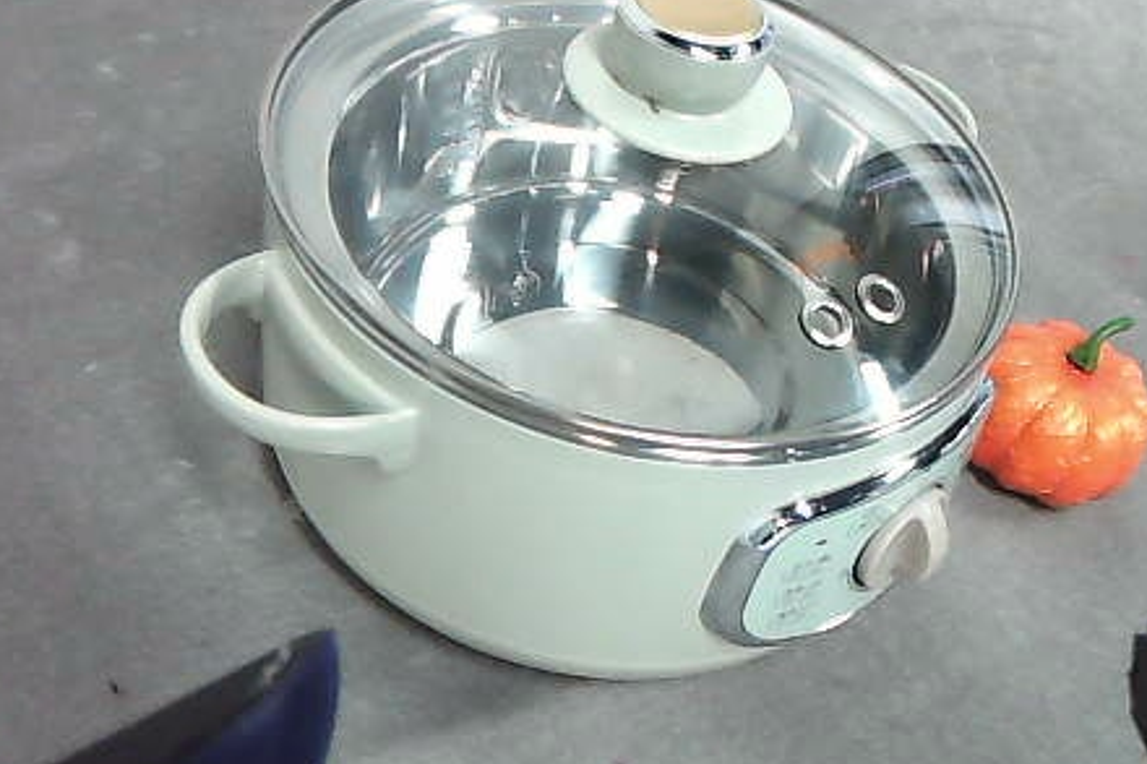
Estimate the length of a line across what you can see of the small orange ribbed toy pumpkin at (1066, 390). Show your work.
Physical size ≈ 8.1 cm
Opposite edges: (1066, 322), (1066, 504)
Size in pixels = 504 - 322 = 182 px
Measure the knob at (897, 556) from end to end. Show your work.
Physical size ≈ 3.4 cm
Opposite edges: (861, 586), (946, 517)
Size in pixels = √((946 - 861)² + (586 - 517)²) = 109 px
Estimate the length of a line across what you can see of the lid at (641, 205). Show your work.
Physical size ≈ 24.2 cm
Opposite edges: (261, 124), (1013, 285)
Size in pixels = √((1013 - 261)² + (285 - 124)²) = 769 px
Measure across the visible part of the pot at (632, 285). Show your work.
Physical size ≈ 21.9 cm
Opposite edges: (266, 182), (966, 454)
Size in pixels = √((966 - 266)² + (454 - 182)²) = 751 px
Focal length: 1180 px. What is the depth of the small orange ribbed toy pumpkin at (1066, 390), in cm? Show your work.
Distance = focal length × physical size / size in pixels = 1180 × 8.1 / 182 = 52.5 cm
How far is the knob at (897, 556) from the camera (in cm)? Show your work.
Distance = focal length × physical size / size in pixels = 1180 × 3.4 / 109 = 36.8 cm
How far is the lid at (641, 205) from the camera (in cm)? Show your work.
Distance = focal length × physical size / size in pixels = 1180 × 24.2 / 769 = 37.1 cm
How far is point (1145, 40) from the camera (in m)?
0.834
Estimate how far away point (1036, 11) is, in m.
0.822
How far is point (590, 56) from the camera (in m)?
0.356
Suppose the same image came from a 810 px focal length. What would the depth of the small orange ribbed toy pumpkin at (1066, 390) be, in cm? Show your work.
Distance = focal length × physical size / size in pixels = 810 × 8.1 / 182 = 36.0 cm
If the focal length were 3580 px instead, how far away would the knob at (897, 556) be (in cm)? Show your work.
Distance = focal length × physical size / size in pixels = 3580 × 3.4 / 109 = 111.7 cm
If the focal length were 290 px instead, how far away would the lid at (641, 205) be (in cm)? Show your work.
Distance = focal length × physical size / size in pixels = 290 × 24.2 / 769 = 9.1 cm
